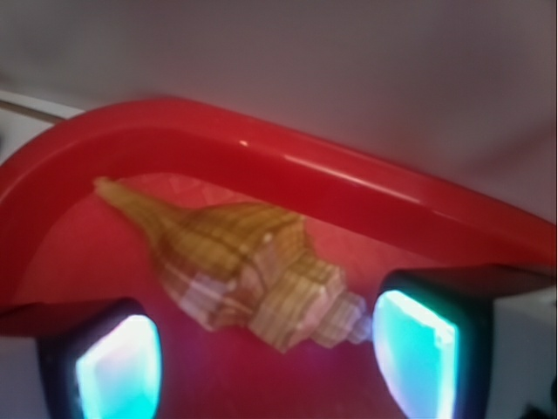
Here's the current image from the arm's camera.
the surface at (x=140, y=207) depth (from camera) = 0.081 m
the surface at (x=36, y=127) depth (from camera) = 0.109 m
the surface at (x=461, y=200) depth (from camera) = 0.082 m
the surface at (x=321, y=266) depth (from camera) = 0.062 m
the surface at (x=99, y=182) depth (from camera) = 0.092 m
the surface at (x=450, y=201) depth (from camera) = 0.081 m
